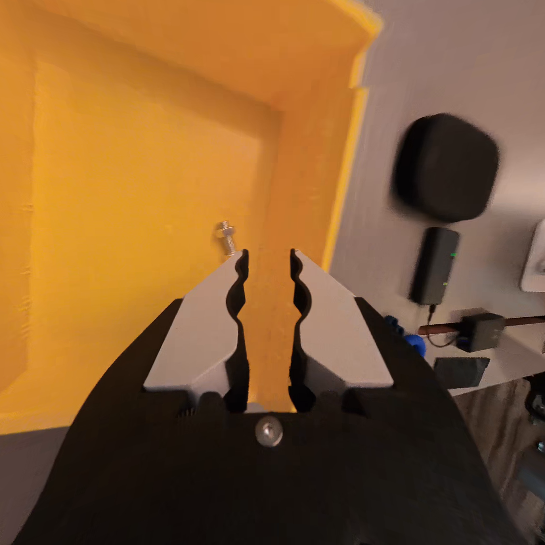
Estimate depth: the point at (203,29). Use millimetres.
The camera is 155 mm from the point at (203,29).
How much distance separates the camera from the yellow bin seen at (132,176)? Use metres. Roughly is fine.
0.19 m from the camera.
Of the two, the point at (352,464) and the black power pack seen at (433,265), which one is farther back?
The black power pack seen at (433,265), it's more distant.
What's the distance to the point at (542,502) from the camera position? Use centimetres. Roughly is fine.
Estimated at 285 cm.
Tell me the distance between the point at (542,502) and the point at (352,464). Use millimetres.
My estimate is 5206 mm.
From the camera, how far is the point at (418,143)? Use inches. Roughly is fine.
12 in.
